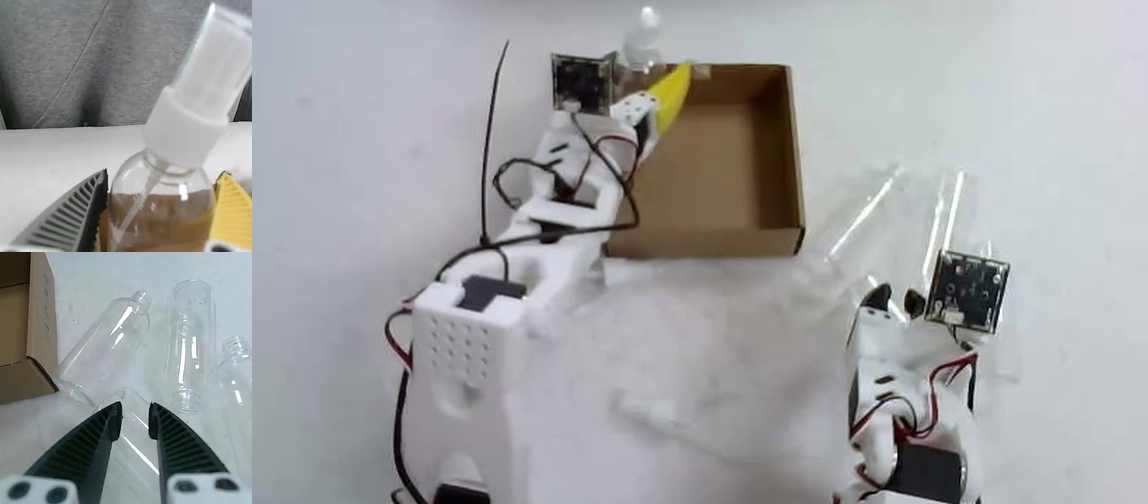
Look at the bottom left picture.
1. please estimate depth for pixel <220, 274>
roughly 0.277 m
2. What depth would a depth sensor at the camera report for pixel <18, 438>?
roughly 0.192 m
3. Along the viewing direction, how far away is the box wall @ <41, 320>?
roughly 0.203 m
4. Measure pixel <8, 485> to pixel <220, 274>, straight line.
roughly 0.296 m
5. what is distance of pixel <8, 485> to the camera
roughly 0.074 m
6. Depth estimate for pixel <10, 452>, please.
roughly 0.187 m
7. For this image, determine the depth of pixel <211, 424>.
roughly 0.187 m
